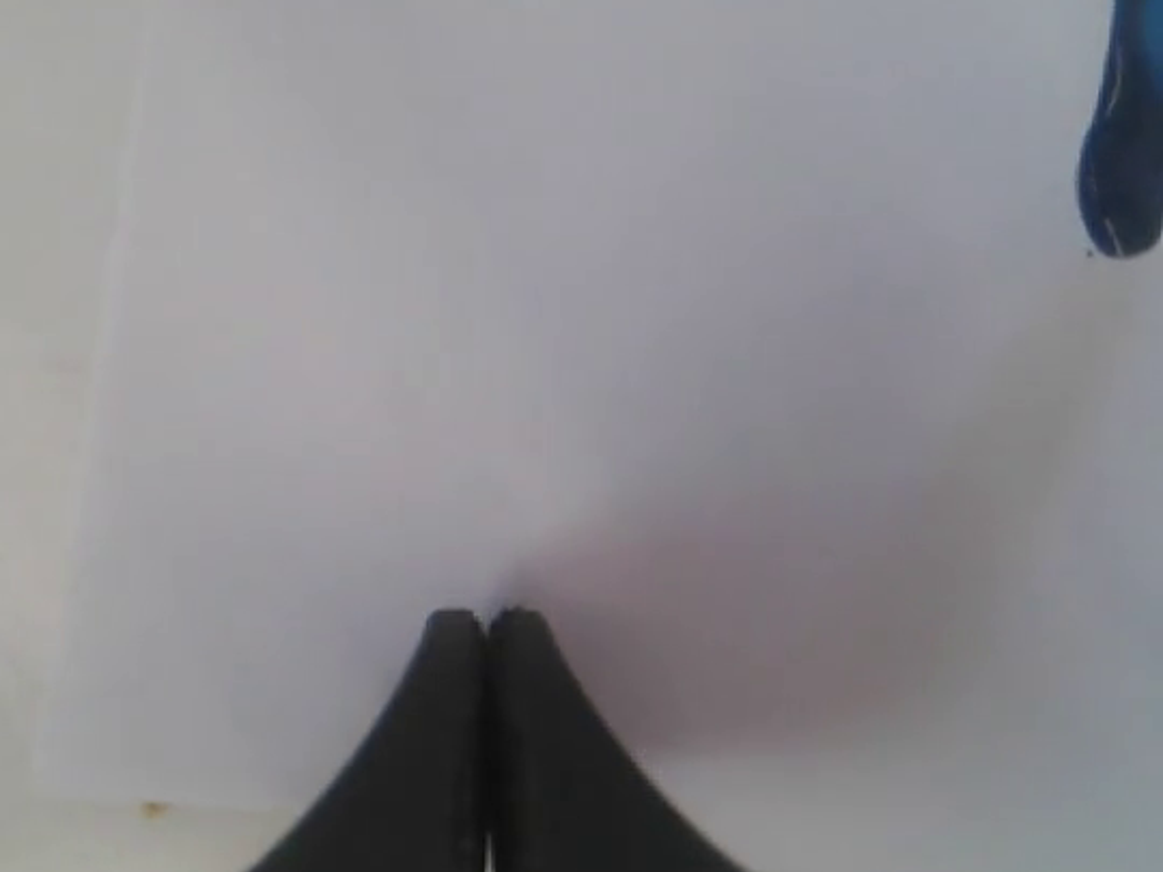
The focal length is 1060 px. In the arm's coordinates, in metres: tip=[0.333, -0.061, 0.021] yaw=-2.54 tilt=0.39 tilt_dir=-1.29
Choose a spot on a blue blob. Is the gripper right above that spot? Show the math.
Blue blob: at (1121, 156)
Going straight down, the gripper lands at: (477, 675)
Error right in the image ≈ 0.083 m
Error up in the image ≈ 0.064 m
Image right, in the arm's axes = (cos(yaw), sin(yaw)) = (cos(-2.54), sin(-2.54)) = (-0.824, -0.566)
Image up, in the arm's axes = (-sin(yaw), cos(yaw)) = (0.566, -0.824)
Move = error right × image right + error up × image up = 0.083 × (-0.824, -0.566) + 0.064 × (0.566, -0.824) = (-0.032, -0.100) m
Goal = tip + move = (0.333, -0.061) + (-0.032, -0.100) = (0.301, -0.161) m
Length of the move = √((-0.032)² + (-0.100)²) = 0.105 m
Lined up (within 0.02 m)? 0.105 ≥ 0.02, so no
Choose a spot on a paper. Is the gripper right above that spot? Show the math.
Paper: at (539, 263)
Going straight down, the gripper lands at: (477, 675)
Error right in the image ≈ 0.007 m
Error up in the image ≈ 0.050 m
Image right, in the arm's axes = (cos(yaw), sin(yaw)) = (cos(-2.54), sin(-2.54)) = (-0.824, -0.566)
Image up, in the arm's axes = (-sin(yaw), cos(yaw)) = (0.566, -0.824)
Move = error right × image right + error up × image up = 0.007 × (-0.824, -0.566) + 0.050 × (0.566, -0.824) = (0.023, -0.045) m
Goal = tip + move = (0.333, -0.061) + (0.023, -0.045) = (0.356, -0.106) m
Length of the move = √(0.023² + (-0.045)²) = 0.051 m
Lined up (within 0.02 m)? 0.051 ≥ 0.02, so no
